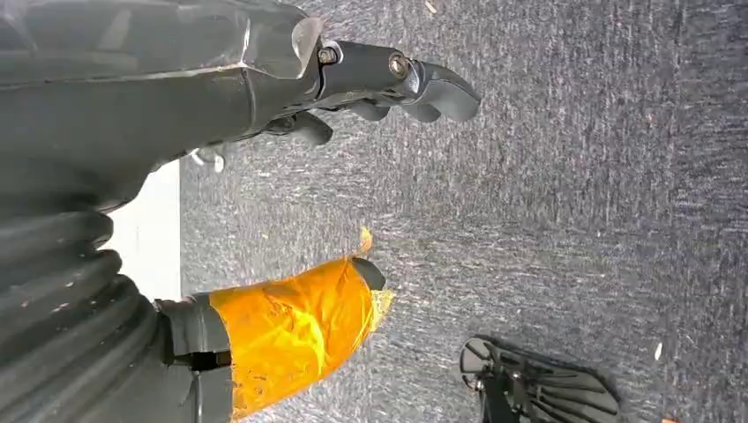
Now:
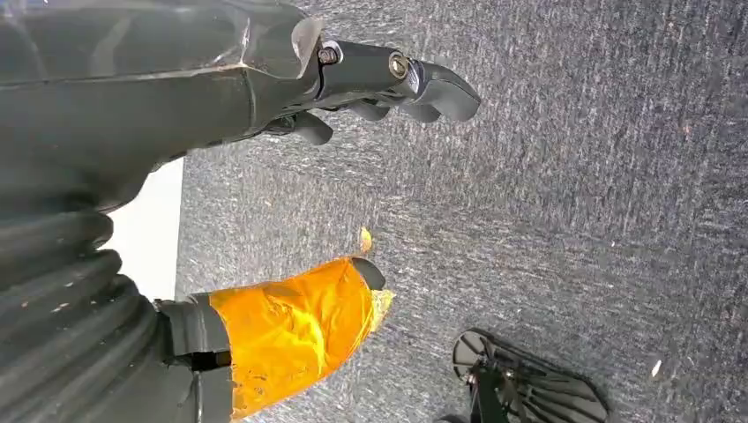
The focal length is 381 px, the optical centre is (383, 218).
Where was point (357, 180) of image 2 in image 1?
[348, 203]
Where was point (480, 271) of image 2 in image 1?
[476, 277]
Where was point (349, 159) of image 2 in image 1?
[339, 183]
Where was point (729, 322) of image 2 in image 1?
[719, 296]
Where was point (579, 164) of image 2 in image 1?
[556, 161]
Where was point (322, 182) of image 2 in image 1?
[315, 209]
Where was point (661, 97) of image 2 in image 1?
[622, 90]
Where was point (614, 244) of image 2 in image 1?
[600, 234]
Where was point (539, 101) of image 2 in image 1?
[510, 108]
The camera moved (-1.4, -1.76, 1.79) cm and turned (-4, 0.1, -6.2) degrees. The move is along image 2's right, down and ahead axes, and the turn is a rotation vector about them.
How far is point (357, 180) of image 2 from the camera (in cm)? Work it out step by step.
Match in image 1: (348, 203)
Lens distortion: small
With the camera's turn undone = (348, 203) rotated by (4, -0.1, 6.2) degrees = (350, 173)
Shift in x = 350 - 357 = -7 px, too small to triangulate
Depth ≈ 78.8 cm
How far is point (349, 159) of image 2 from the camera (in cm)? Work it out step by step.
Match in image 1: (339, 183)
Lens distortion: small
With the camera's turn undone = (339, 183) rotated by (4, -0.1, 6.2) degrees = (343, 151)
Shift in y = 151 - 159 = -8 px, too small to triangulate
Depth ≈ 79.7 cm
